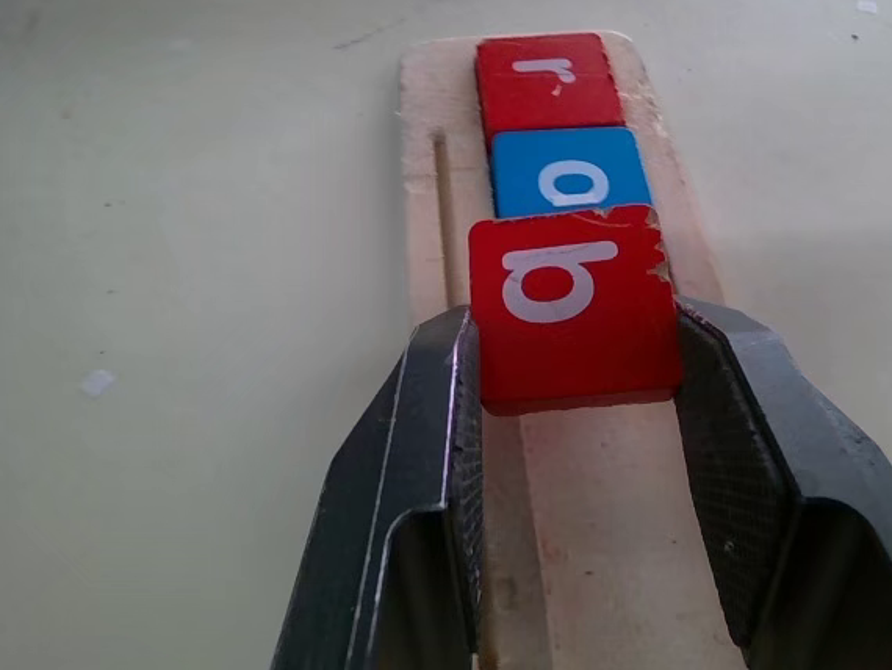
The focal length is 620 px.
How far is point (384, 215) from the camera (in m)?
0.14
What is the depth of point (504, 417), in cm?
10.9
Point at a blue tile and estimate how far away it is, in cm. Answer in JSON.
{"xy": [582, 168], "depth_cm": 13.1}
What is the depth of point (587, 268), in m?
0.10
